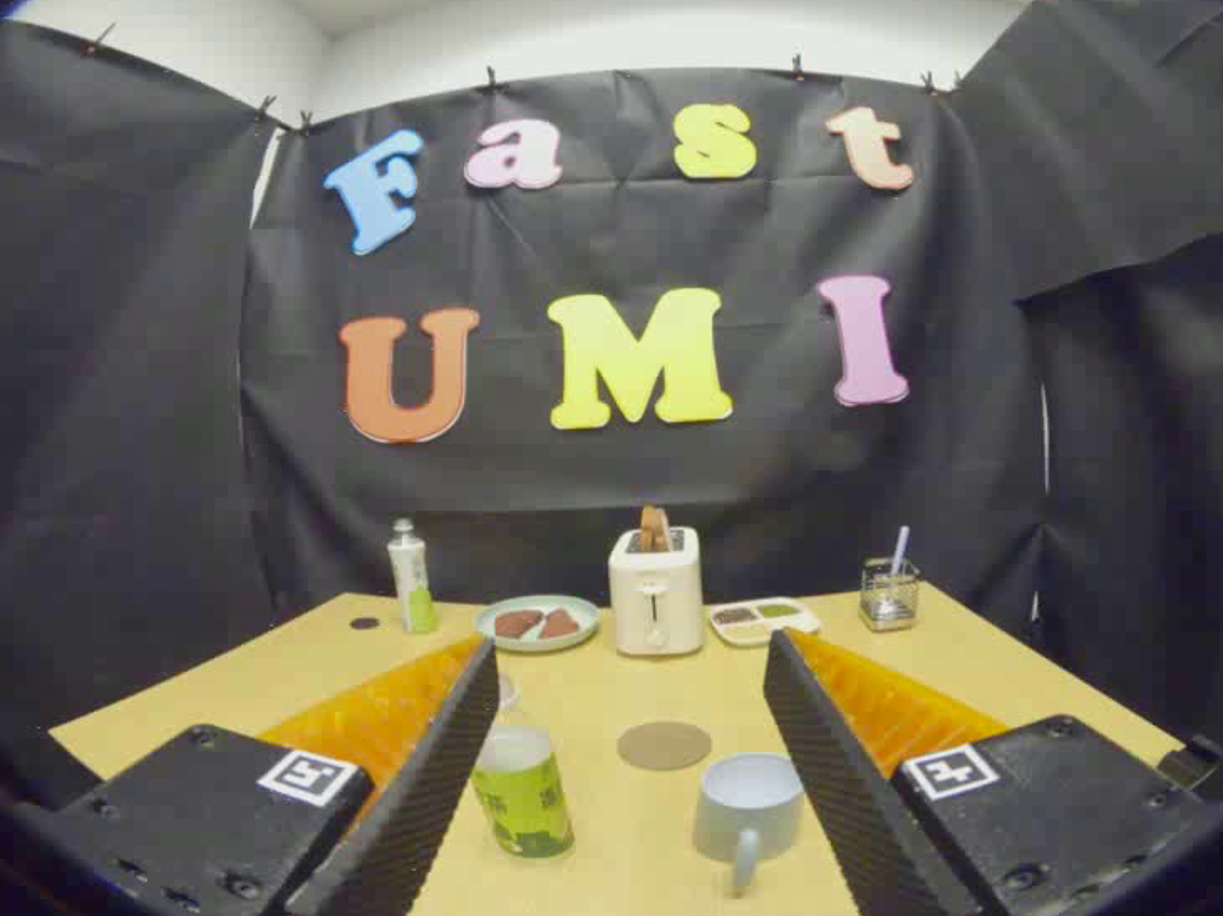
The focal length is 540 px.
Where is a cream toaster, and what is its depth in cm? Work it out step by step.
Location: (655, 593)
Opposite edges: (610, 595), (700, 588)
Size in pixels = √((700 − 610)² + (595 − 588)²) = 90 px
Physical size ≈ 11.9 cm
Distance from the camera = focal length × physical size ÷ size in pixels = 540 × 11.9 ÷ 90 = 71.4 cm
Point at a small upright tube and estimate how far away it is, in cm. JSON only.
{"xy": [411, 578], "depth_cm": 76.8}
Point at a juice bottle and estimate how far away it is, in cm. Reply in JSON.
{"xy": [520, 786], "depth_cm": 25.7}
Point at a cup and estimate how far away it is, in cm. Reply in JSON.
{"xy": [749, 806], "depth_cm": 25.2}
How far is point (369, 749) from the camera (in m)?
0.081
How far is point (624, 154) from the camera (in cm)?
105.9
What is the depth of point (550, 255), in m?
1.050
